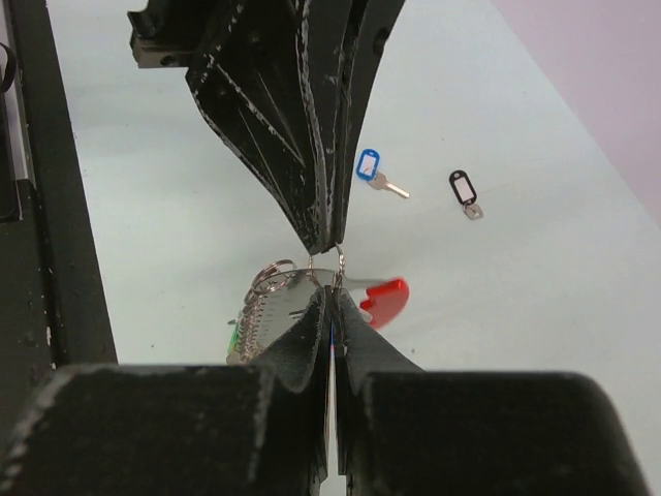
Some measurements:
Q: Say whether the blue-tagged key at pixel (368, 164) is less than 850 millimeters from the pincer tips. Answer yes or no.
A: Yes.
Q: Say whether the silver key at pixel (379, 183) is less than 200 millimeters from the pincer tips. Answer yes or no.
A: No.
